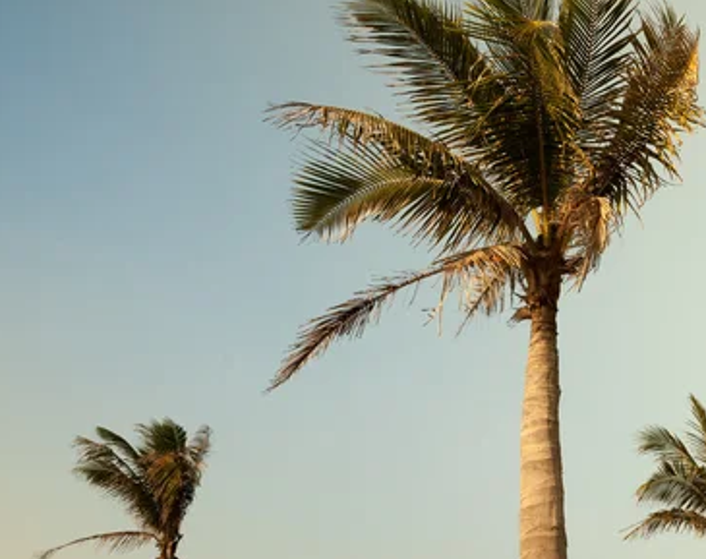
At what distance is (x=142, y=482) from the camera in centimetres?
2560

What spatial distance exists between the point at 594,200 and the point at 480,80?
173 centimetres

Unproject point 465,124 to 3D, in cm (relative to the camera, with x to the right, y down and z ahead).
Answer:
(123, -169, 952)

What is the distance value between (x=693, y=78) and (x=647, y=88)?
0.46 metres

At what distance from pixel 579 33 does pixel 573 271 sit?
2.58 m

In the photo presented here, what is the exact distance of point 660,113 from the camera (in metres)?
8.95

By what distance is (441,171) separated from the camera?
365 inches

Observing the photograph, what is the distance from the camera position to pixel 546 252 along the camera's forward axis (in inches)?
345

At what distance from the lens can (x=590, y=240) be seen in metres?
8.34

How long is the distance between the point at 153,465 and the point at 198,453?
1570 millimetres

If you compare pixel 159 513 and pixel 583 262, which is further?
pixel 159 513

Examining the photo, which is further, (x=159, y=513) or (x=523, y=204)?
(x=159, y=513)

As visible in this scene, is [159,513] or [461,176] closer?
[461,176]

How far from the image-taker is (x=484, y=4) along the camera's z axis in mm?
8812

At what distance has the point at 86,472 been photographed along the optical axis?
2565 centimetres

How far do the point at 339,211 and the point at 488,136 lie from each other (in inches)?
71.5

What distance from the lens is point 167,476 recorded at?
2494 cm

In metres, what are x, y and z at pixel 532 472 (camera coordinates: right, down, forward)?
(1.59, 1.71, 7.52)

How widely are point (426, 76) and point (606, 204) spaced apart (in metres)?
2.61

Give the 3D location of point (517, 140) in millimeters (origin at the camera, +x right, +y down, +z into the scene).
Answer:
(1769, -1495, 9309)

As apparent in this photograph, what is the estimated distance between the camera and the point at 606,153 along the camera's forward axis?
930cm
